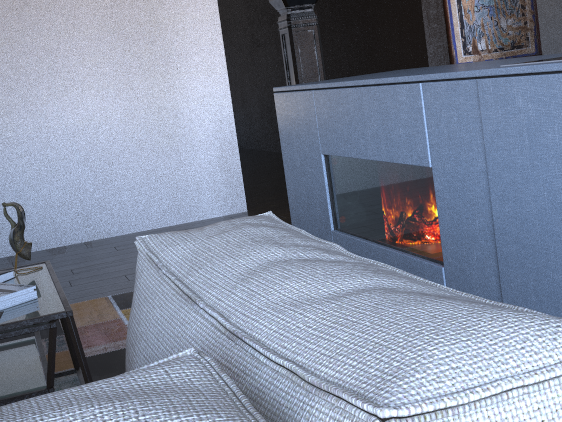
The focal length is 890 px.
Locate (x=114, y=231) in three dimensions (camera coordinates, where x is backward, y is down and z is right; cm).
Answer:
(-578, 13, -107)

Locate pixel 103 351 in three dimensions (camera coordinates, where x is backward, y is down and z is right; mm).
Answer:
(-3203, 495, -627)

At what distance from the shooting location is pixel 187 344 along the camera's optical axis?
1.09 meters

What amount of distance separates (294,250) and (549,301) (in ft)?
3.57

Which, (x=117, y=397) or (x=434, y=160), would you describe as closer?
(x=117, y=397)

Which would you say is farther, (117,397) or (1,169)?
(1,169)

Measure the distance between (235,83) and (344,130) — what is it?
8315mm

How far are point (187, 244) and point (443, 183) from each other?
4.09 ft

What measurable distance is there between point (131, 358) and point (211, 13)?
15.6 feet

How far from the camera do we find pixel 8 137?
5.51 m

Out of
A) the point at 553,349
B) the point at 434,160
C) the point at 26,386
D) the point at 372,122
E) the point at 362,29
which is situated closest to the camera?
the point at 553,349

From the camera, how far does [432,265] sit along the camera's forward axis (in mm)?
2662

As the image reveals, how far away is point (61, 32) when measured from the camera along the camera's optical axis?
218 inches

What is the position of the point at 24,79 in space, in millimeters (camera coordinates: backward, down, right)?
(-5503, -816, -1586)

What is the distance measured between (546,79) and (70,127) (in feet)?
13.6

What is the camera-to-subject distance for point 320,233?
3.56m

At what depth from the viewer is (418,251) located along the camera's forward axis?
2780mm

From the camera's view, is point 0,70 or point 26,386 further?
point 0,70

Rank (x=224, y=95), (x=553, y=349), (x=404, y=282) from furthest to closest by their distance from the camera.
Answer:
(x=224, y=95) → (x=404, y=282) → (x=553, y=349)

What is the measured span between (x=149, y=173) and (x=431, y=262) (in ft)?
11.2

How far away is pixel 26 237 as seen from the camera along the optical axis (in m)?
5.61

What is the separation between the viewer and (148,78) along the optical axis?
5.74m

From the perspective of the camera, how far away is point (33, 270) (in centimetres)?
272
